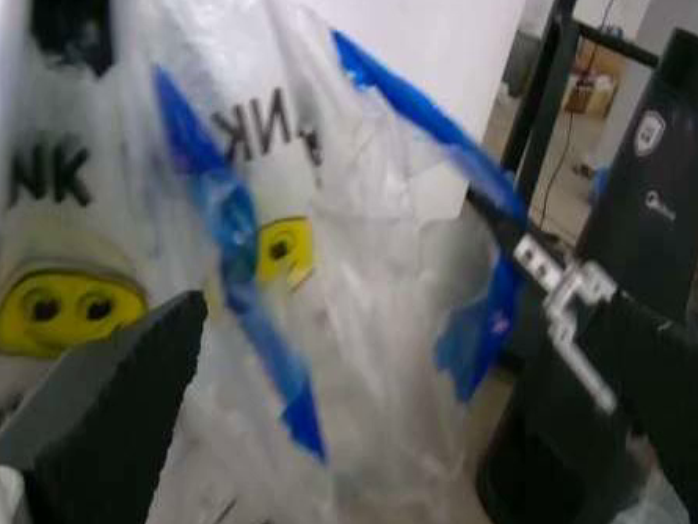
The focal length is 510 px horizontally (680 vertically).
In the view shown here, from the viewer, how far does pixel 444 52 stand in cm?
57.2

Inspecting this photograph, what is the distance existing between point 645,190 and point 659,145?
4.5 cm

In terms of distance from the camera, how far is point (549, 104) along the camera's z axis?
1.146 meters

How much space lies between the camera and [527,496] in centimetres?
82.7

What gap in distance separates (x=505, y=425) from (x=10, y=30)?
0.807 metres

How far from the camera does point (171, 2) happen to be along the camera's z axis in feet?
1.109

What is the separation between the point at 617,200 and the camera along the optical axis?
0.708 metres

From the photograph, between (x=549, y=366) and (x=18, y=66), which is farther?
(x=549, y=366)

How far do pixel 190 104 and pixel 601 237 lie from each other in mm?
601

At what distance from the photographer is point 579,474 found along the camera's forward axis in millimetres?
756

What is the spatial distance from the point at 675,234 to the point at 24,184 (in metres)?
0.693

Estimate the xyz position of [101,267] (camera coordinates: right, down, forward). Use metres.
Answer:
(-0.182, 0.004, 0.379)

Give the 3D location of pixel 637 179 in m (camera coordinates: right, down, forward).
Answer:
(0.385, -0.082, 0.678)

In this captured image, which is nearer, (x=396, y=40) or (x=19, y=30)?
(x=19, y=30)

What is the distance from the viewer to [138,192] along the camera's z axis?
36.7cm

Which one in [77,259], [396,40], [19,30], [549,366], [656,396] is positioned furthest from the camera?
[549,366]

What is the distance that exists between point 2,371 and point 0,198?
109 millimetres

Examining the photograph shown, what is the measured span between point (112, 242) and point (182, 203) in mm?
57

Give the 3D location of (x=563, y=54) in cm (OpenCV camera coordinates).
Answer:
(46.7, -33.6, 112.0)

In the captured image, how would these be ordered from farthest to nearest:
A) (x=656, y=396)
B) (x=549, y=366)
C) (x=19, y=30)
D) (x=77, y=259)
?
(x=549, y=366), (x=77, y=259), (x=19, y=30), (x=656, y=396)

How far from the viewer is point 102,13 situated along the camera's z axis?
0.320 m

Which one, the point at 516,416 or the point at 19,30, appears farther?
the point at 516,416

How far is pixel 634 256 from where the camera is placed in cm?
67.7
